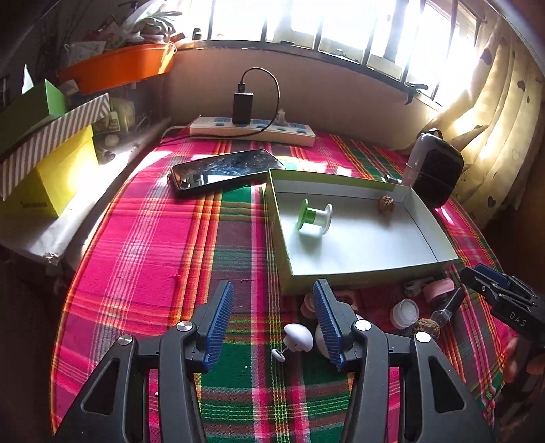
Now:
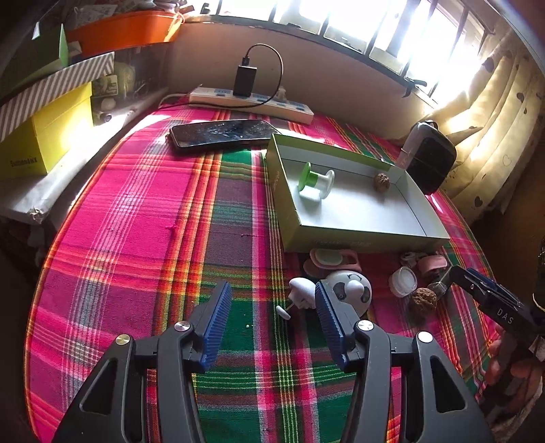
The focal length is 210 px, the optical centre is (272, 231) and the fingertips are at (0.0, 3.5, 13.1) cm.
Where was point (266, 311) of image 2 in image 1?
[263, 353]
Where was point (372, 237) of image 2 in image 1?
[370, 274]
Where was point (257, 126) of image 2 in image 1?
[257, 157]
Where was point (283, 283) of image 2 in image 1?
[280, 326]
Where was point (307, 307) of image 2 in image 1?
[300, 349]
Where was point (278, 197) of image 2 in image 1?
[275, 241]
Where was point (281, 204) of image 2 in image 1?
[277, 249]
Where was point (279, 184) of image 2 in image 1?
[275, 228]
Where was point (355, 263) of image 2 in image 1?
[351, 304]
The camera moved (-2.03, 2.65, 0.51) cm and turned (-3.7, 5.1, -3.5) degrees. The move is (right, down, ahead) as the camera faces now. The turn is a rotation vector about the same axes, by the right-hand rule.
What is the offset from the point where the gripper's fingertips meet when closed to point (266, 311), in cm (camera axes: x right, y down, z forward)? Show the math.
Match in image 1: (263, 353)
Lens distortion: large, but it mostly cancels out here
Without the rotation = (263, 353) rotated by (3.7, -5.1, 3.5) degrees = (238, 335)
Shift in x = 238 - 266 = -28 px
Pixels from centre = 238 - 272 = -34 px
Depth = (focal length * move right - pixels from centre * move ahead) / shift = (210 * (-2.03) - (-34) * 0.51) / (-28) = (-426.3 - (-17.34)) / (-28) = -408.96 / (-28) = 14.6 cm
Right of the camera ~ -0.5 cm
Down from the camera ~ 5.8 cm
Offset = (right, down, depth) - fingertips = (-0.5, 5.8, 14.6) - (0.0, 3.5, 13.1) = (-0.5, 2.3, 1.5) cm
Is that point where the fingertips would close? no
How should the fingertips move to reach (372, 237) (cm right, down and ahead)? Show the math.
Match in image 1: (370, 274)
Lens distortion: small
Without the rotation = (370, 274) rotated by (3.7, -5.1, 3.5) degrees = (345, 264)
Shift in x = 345 - 372 = -27 px
Pixels from centre = 345 - 272 = 73 px
Depth = (focal length * move right - pixels from centre * move ahead) / shift = (210 * (-2.03) - 73 * 0.51) / (-27) = (-426.3 - 37.23) / (-27) = -463.53 / (-27) = 17.2 cm
Right of the camera ~ 9.0 cm
Down from the camera ~ 0.5 cm
Offset = (right, down, depth) - fingertips = (9.0, 0.5, 17.2) - (0.0, 3.5, 13.1) = (9.0, -3.0, 4.1) cm
Is that point where the fingertips would close? no
